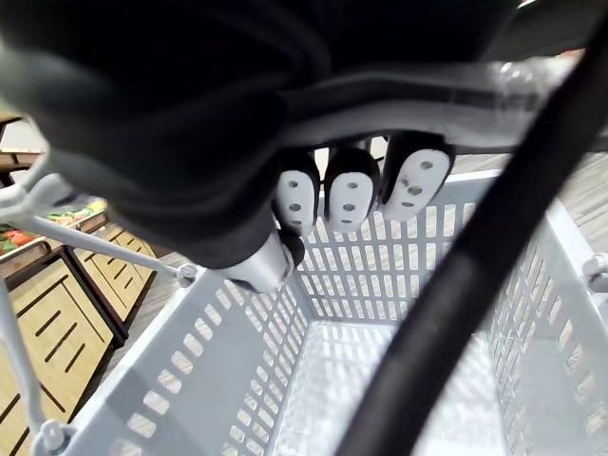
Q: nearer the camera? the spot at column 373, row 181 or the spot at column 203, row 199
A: spot at column 203, row 199
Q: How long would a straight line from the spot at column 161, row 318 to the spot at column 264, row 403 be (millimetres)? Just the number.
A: 147
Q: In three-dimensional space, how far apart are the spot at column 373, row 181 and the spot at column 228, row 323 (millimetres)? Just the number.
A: 199
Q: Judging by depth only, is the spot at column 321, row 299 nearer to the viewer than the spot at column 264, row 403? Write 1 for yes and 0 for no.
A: 0
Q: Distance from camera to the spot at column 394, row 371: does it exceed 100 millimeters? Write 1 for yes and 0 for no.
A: 0
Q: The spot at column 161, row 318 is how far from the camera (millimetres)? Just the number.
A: 190
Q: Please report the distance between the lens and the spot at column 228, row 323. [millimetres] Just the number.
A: 243
